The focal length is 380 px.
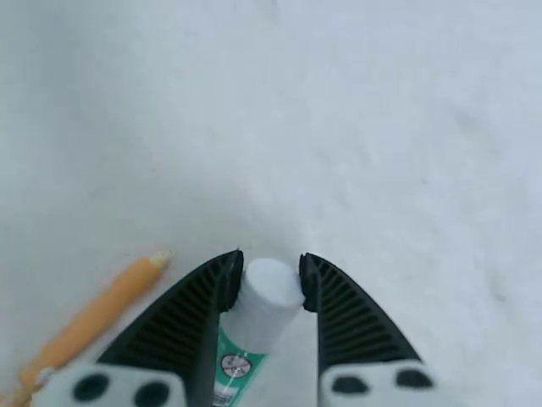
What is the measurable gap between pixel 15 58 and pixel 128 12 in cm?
5.2

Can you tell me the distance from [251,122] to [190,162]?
30 mm

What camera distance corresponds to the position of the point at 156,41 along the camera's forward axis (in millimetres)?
145

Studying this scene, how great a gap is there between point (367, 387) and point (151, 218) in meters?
0.118

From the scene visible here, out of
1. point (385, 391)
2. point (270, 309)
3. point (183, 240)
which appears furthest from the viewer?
point (183, 240)

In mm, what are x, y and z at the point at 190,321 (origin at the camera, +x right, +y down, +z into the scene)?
(-18, 30, 94)

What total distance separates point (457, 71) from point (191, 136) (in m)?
0.099

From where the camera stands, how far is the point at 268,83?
0.143 meters

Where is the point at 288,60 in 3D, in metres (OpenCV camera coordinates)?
(0.008, -0.050, 0.140)

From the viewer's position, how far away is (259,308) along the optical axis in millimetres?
122

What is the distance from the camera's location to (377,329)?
0.094 meters

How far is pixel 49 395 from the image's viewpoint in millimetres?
74

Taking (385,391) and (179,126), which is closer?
(385,391)

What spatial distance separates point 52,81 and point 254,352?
0.428 feet

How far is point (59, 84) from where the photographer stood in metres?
0.156

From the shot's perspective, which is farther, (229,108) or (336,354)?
(229,108)

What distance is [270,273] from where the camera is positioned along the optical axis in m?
0.124

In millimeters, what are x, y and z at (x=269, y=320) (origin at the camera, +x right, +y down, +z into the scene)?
(1, 39, 124)

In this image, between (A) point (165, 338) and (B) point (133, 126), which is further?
(B) point (133, 126)

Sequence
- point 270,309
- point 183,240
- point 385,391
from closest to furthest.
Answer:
point 385,391 → point 270,309 → point 183,240

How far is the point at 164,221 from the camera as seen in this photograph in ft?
0.544

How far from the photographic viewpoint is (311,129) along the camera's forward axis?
145 millimetres

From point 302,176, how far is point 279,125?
2.2cm
